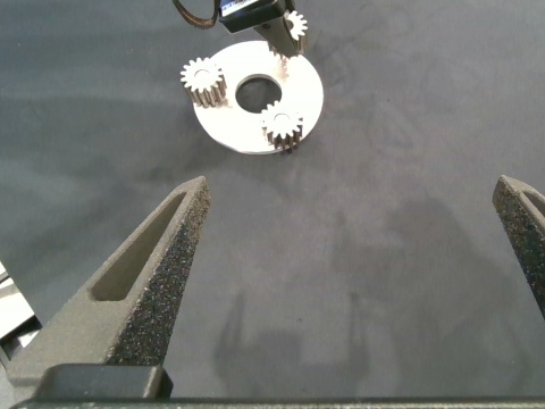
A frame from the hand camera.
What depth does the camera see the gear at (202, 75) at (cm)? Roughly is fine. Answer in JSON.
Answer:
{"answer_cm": 37}
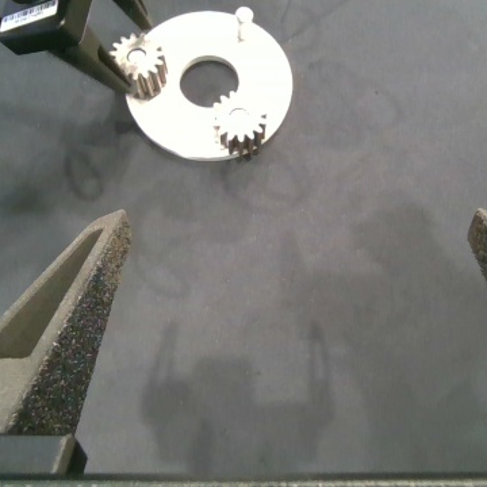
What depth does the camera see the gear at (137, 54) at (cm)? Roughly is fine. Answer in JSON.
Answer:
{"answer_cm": 34}
